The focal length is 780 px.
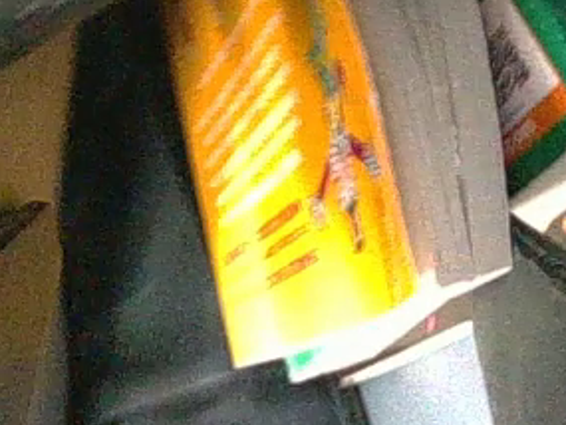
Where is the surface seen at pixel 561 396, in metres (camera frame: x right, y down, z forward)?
(0.037, 0.024, 0.106)

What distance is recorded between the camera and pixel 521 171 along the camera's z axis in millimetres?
136

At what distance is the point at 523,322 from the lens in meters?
0.12

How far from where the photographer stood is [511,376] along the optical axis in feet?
0.42

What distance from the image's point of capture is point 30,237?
134mm

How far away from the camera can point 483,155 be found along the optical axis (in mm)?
118

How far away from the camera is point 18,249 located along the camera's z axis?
12.8cm

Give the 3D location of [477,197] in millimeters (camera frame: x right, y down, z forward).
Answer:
(30, -2, 119)

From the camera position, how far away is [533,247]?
121 millimetres

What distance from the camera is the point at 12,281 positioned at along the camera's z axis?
125mm

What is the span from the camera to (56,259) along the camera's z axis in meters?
0.15

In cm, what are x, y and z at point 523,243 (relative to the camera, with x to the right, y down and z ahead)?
(3.8, 0.5, 12.4)
